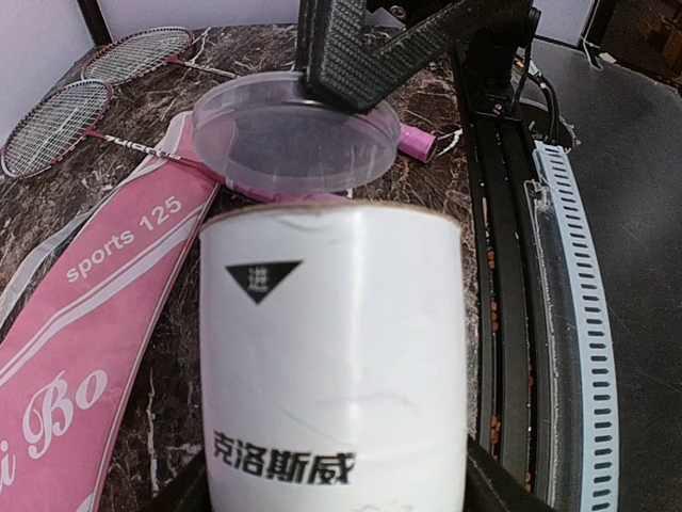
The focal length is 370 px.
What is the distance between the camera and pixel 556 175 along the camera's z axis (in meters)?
0.333

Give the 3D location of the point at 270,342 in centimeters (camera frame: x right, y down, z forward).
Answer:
(-1.1, 1.5, 6.2)

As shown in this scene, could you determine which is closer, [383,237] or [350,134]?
[383,237]

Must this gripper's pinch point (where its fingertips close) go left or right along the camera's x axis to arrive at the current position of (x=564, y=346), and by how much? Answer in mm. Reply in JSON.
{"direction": "right", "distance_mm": 181}

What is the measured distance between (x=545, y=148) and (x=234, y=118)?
39.4cm

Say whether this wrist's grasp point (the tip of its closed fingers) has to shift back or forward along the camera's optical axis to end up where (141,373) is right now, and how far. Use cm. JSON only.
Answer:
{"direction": "forward", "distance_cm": 15.3}

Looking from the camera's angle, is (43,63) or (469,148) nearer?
(469,148)

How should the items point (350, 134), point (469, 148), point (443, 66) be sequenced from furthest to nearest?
1. point (443, 66)
2. point (469, 148)
3. point (350, 134)

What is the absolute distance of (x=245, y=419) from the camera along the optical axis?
62mm

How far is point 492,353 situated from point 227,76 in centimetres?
45.5

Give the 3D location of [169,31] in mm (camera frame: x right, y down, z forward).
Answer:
(-308, -430, 557)

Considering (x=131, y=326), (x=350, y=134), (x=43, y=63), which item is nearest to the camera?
(x=350, y=134)

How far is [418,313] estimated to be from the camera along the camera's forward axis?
0.210 feet

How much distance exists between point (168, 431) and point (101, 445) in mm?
56

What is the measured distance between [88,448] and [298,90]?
0.919 ft

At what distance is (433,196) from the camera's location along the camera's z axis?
1.061 feet

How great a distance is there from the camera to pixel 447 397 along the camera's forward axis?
0.215 ft

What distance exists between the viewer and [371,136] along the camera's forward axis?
9.3 centimetres

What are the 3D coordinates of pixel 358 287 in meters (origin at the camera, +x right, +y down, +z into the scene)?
(0.005, 0.005, 0.061)

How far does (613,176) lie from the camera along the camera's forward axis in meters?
0.334

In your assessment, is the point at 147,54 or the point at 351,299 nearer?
the point at 351,299

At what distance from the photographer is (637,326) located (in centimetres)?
24.3

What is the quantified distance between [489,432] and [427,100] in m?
0.359

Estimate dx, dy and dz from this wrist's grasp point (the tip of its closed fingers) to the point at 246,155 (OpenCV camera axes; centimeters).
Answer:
(-2.6, -8.3, 0.6)

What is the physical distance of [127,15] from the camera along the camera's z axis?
1.958 ft

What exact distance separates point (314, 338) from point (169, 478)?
4.9 centimetres

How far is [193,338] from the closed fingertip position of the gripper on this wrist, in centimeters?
20.0
